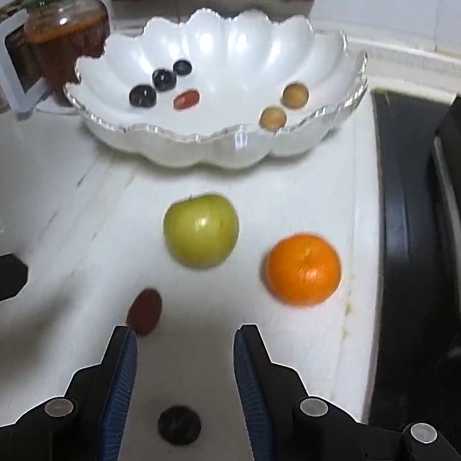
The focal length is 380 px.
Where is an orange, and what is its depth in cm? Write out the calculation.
Position in the image: (303, 270)
Endpoints: (276, 244), (329, 297)
Span in pixels = √((329 − 276)² + (297 − 244)²) = 75 px
True span ≈ 4.3 cm
Depth = focal length × true span / span in pixels = 380 × 4.3 / 75 = 21.8 cm
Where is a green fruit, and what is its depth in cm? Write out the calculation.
Position in the image: (201, 229)
Endpoints: (166, 241), (238, 223)
Span in pixels = √((238 − 166)² + (241 − 223)²) = 74 px
True span ≈ 4.6 cm
Depth = focal length × true span / span in pixels = 380 × 4.6 / 74 = 23.6 cm
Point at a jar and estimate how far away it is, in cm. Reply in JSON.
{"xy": [68, 24], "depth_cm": 35.0}
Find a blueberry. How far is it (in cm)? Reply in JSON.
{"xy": [143, 93], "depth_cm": 37.0}
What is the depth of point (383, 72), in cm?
39.2
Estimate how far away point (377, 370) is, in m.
0.181
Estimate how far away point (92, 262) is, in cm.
26.8
